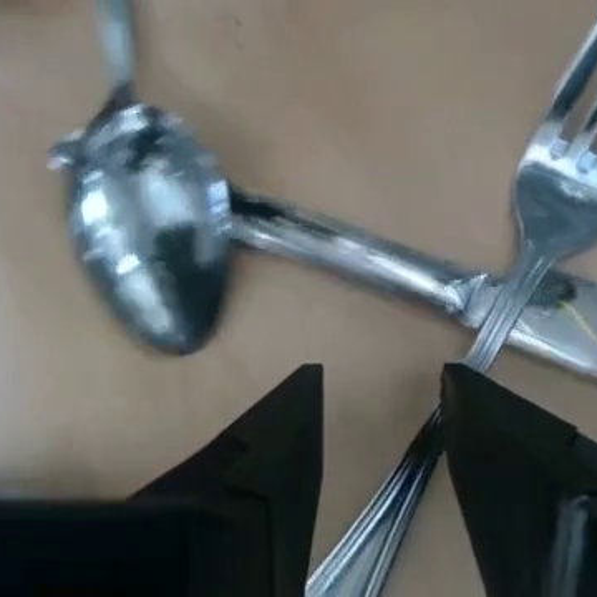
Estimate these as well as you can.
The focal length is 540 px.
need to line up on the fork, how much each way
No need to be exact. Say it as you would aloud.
four centimetres to the right, then four centimetres up
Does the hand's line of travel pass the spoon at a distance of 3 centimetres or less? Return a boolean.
false
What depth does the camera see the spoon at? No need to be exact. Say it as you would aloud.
thirteen centimetres
